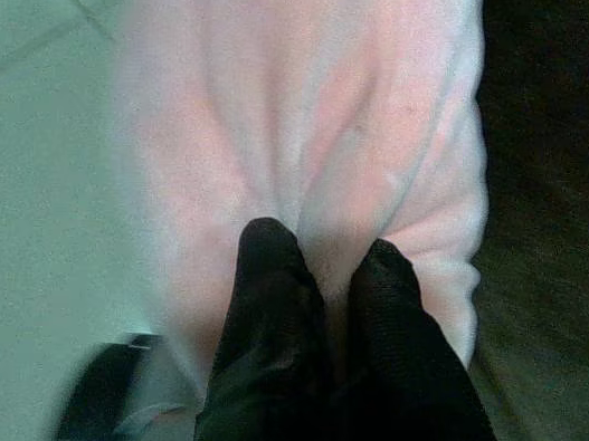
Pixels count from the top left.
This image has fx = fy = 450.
Is the surface at (67, 11) more in the foreground than the surface at (372, 316)?
Options: Yes | No
No
For the surface at (440, 281) and the surface at (283, 286), whose distance to the camera is larger?
Options: the surface at (283, 286) | the surface at (440, 281)
the surface at (440, 281)
Estimate depth: the surface at (192, 195).
Options: 10.4 cm | 18.6 cm | 5.8 cm
10.4 cm
How much extra distance from the camera does the surface at (189, 182) have compared with the surface at (309, 257)?
2.3 cm
